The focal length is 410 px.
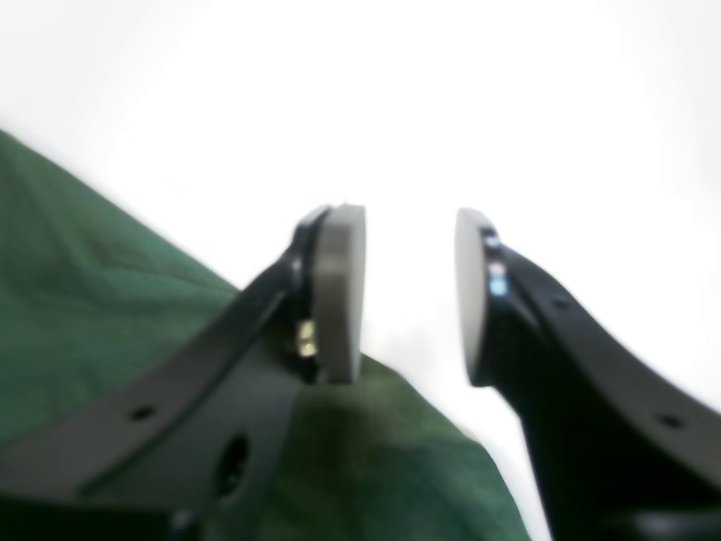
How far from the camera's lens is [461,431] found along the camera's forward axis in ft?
0.77

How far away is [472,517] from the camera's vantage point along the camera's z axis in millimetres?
213

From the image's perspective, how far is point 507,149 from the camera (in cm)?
25.6

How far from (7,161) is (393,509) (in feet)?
0.92

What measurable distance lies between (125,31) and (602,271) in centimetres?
33.4

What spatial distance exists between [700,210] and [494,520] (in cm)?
23.8

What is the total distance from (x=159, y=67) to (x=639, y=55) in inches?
12.35

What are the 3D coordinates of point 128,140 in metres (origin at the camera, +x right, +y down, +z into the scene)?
(-0.133, -0.075, 0.254)

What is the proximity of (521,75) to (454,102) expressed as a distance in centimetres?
5.1

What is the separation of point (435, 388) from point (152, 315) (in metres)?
0.16

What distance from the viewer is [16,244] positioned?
9.39 inches

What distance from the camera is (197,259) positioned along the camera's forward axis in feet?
0.79

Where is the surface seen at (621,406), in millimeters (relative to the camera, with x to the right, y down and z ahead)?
(36, 19, 53)

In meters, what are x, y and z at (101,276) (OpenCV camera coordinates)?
(-0.137, 0.003, 0.235)

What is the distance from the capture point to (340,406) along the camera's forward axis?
221 millimetres

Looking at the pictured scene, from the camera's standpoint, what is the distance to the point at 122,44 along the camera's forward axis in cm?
26.6

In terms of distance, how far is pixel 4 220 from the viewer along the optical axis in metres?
0.24

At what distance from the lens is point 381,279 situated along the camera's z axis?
244 millimetres
